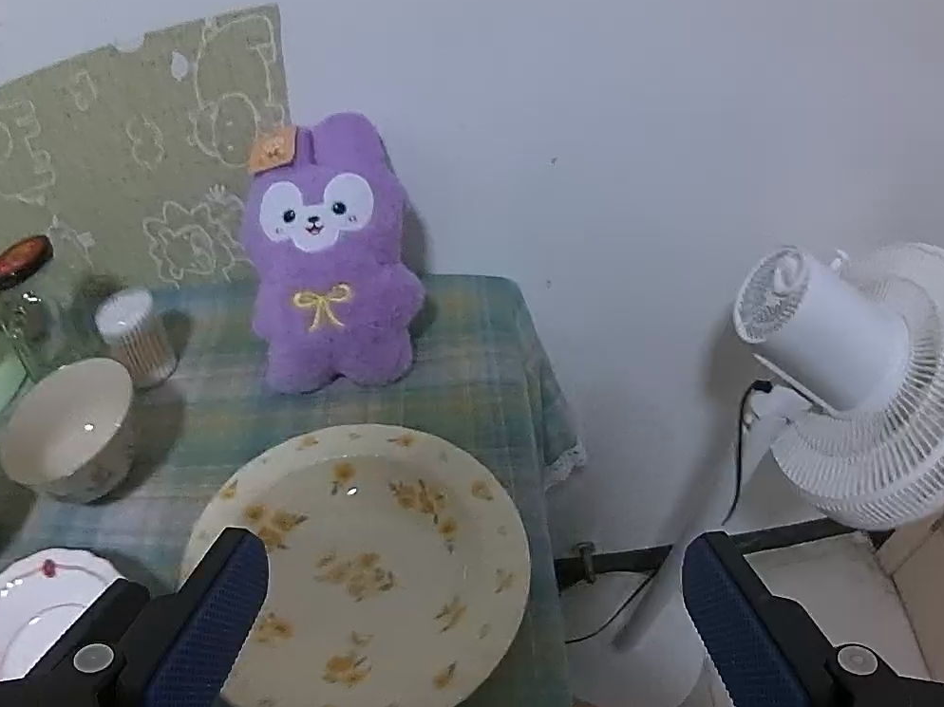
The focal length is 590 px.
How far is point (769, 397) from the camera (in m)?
0.497
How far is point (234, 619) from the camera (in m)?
0.091
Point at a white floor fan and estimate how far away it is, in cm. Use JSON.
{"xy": [892, 356], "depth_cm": 41.1}
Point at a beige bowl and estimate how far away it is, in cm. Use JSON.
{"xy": [68, 437], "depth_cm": 38.1}
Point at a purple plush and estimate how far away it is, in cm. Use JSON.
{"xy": [337, 300], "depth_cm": 42.1}
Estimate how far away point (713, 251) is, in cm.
56.4
